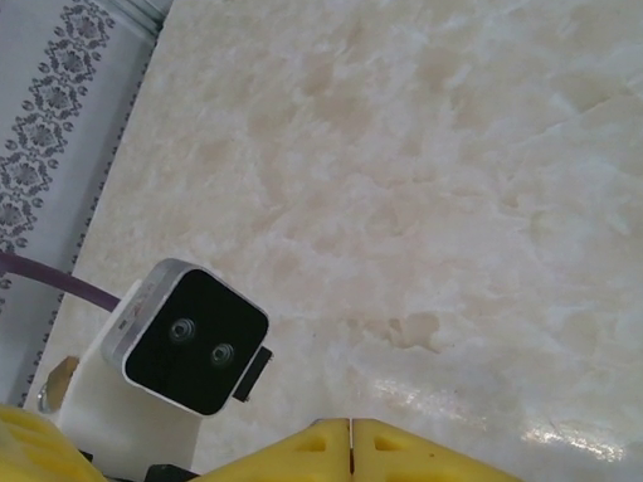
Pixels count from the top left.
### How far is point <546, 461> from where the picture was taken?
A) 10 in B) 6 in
A

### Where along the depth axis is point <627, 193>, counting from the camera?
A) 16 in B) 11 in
B

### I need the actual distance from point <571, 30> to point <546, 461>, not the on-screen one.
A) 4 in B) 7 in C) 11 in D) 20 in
C

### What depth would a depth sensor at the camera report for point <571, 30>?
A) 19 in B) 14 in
B

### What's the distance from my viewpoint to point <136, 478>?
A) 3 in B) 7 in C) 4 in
B

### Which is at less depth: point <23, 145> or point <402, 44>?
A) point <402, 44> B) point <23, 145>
A

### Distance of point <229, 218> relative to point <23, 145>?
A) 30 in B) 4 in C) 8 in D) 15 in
D

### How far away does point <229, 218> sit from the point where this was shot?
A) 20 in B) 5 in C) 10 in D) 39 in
A

